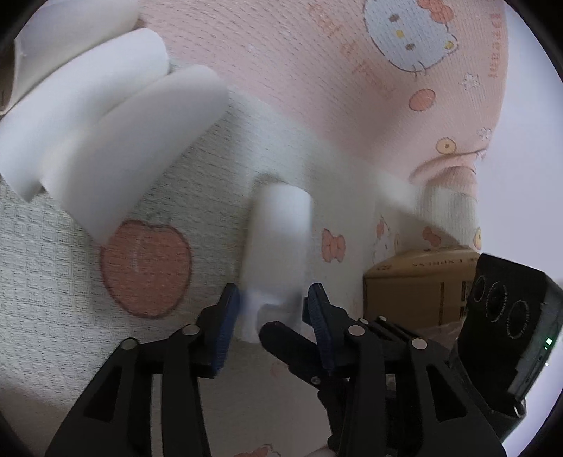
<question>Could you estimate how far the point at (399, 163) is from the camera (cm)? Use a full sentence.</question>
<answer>The photo places the point at (399, 163) at a depth of 44.0 centimetres.</answer>
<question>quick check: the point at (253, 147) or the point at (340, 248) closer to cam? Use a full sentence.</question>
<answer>In the depth comparison of the point at (253, 147) and the point at (340, 248), the closer one is the point at (253, 147).</answer>
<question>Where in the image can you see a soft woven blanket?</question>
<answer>(317, 88)</answer>
